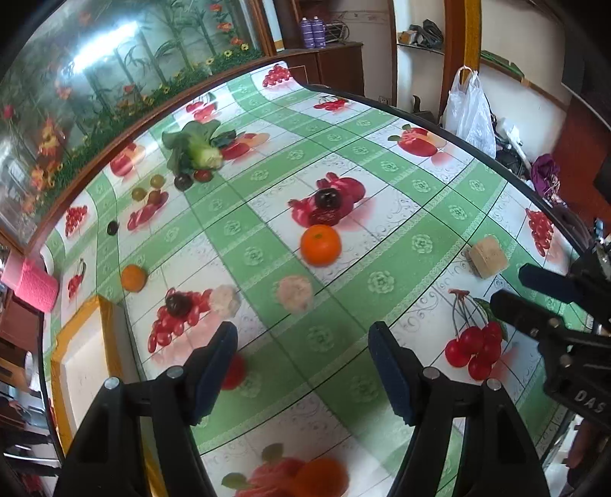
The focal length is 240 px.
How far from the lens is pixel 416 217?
215mm

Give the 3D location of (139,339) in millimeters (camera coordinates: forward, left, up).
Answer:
(196, 172, -81)

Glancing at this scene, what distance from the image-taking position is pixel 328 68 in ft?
3.35

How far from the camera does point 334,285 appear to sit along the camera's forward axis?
0.20 meters

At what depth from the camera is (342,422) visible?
13.8cm

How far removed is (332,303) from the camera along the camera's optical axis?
187 millimetres

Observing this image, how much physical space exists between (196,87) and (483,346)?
1.32 m

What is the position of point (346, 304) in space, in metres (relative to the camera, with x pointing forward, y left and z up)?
(0.184, -0.036, -0.033)

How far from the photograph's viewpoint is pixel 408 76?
2.891 feet

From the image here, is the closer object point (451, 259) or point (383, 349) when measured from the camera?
point (383, 349)

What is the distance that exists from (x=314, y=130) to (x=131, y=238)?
327 mm

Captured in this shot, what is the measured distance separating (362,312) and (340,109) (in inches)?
14.50

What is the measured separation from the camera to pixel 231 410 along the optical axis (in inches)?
6.05

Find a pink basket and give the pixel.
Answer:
(34, 281)

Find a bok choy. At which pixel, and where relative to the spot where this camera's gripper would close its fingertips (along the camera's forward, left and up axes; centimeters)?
(194,149), offset (16.4, 15.9, 20.4)

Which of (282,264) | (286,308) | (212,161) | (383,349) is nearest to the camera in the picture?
(383,349)

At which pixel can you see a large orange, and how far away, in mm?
(320,244), 186 mm

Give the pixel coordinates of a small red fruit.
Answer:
[234,372]

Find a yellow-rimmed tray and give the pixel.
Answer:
(82,367)

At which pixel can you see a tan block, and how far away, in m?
[487, 255], 0.151 m

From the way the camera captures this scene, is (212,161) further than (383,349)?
Yes

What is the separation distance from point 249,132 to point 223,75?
2.950 ft

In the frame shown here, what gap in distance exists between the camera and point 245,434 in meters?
0.14
